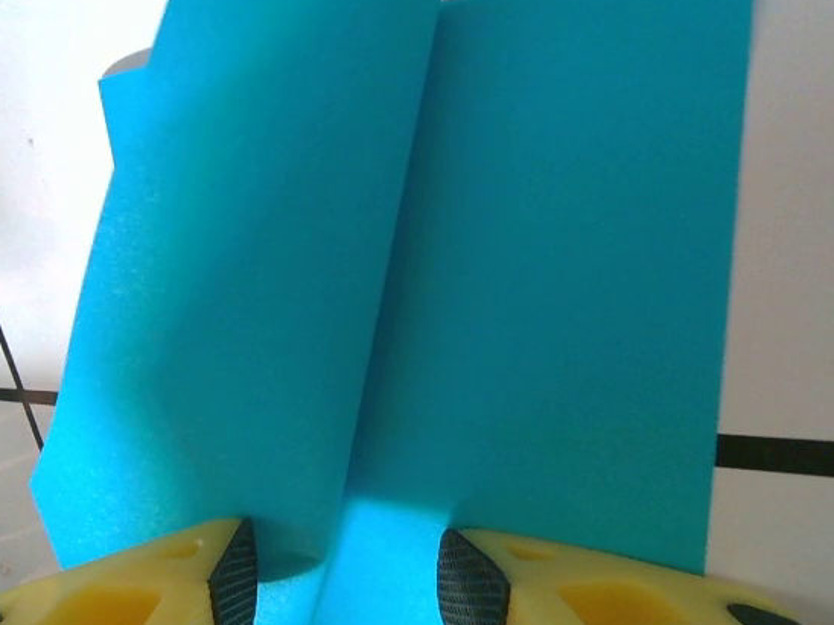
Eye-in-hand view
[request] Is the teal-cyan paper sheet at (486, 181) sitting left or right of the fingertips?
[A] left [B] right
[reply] [B]
